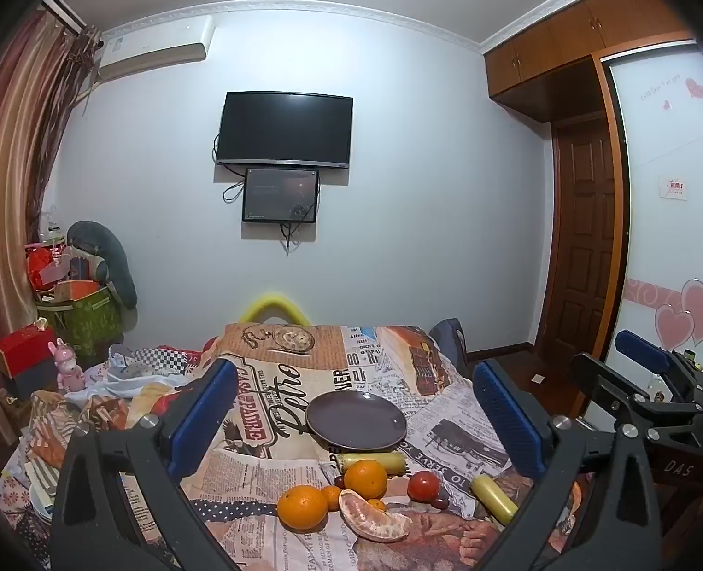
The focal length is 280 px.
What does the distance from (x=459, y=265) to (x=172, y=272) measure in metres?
1.80

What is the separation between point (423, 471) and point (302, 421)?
0.25m

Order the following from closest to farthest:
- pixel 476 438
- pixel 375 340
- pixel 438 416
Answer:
pixel 476 438 → pixel 438 416 → pixel 375 340

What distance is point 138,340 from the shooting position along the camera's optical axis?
1.41 meters

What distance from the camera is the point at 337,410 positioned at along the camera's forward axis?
1.786 ft

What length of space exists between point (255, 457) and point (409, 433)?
287mm

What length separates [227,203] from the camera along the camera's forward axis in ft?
4.60

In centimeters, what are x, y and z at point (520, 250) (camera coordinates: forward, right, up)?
(192.0, 131.5, 27.0)

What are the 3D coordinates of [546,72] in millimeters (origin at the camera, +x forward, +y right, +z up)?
(1016, 1158, 1264)

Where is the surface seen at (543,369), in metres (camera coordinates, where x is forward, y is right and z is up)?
(1.803, 1.520, -0.674)

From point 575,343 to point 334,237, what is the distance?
1949 mm

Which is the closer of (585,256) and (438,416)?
(438,416)

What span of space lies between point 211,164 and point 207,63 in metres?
0.71

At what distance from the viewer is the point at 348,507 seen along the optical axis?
0.29 meters

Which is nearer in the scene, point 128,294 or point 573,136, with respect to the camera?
point 128,294

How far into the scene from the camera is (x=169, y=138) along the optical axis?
122.5 centimetres

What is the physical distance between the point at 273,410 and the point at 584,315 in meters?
2.15

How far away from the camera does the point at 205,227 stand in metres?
1.40

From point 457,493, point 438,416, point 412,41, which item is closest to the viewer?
point 457,493

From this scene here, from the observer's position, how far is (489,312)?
1.96 metres

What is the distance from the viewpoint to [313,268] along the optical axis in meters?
1.59

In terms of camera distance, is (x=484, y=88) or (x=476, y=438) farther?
(x=484, y=88)

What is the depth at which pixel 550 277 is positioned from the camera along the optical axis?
1906 millimetres
